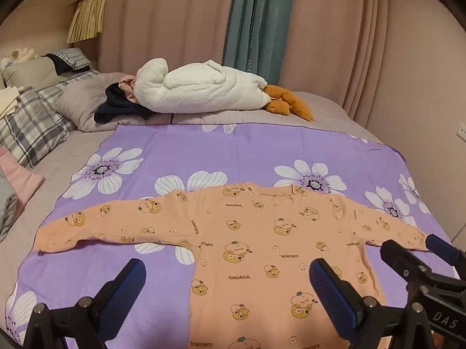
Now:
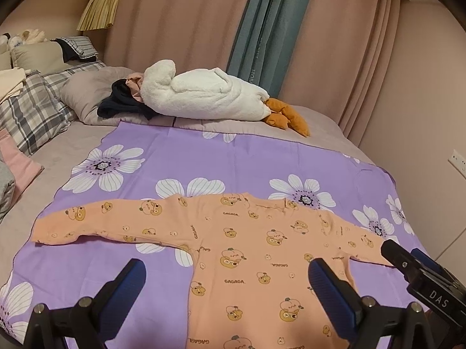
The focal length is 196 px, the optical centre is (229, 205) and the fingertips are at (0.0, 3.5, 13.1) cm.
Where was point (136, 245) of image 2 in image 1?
[135, 246]
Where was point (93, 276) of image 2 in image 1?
[92, 280]
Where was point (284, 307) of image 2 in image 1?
[296, 302]
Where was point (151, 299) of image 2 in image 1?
[151, 300]
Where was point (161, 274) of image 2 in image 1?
[160, 273]
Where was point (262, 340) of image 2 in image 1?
[271, 340]
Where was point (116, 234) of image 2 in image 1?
[114, 236]
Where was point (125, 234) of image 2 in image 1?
[123, 235]
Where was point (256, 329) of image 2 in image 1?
[264, 328]
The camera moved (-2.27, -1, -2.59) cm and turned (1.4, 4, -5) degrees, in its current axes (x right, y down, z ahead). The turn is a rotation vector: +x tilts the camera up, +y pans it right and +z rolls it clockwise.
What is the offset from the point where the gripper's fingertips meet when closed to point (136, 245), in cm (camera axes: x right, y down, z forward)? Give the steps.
Same point in image 1: (135, 246)
Lens distortion: large, but it has little effect on this depth
Corrected for the turn = (135, 246) rotated by (-1.4, -4, 5) degrees = (113, 243)
Shift in x = 113 - 136 = -23 px
Pixels from centre = 113 - 229 = -116 px
Depth = (focal length · move right - pixels from centre · move ahead) / shift = (196 · (-2.27) - (-116) · (-2.59)) / (-23) = (-444.92 - 300.44) / (-23) = -745.36 / (-23) = 32.4 cm
Right of the camera ≈ -17.1 cm
Down from the camera ≈ 7.4 cm
Offset = (right, down, depth) - fingertips = (-17.1, 7.4, 32.4) - (0.0, 3.5, 13.1) = (-17.1, 3.9, 19.3) cm
Between the fingers? no
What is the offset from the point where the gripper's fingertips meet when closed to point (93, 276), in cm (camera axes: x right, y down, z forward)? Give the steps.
Same point in image 1: (92, 280)
Lens distortion: too large to triangulate
Estimated depth ≈ 24.3 cm
Right of the camera ≈ -22.1 cm
Down from the camera ≈ 11.6 cm
Offset = (right, down, depth) - fingertips = (-22.1, 11.6, 24.3) - (0.0, 3.5, 13.1) = (-22.1, 8.1, 11.2) cm
Between the fingers? no
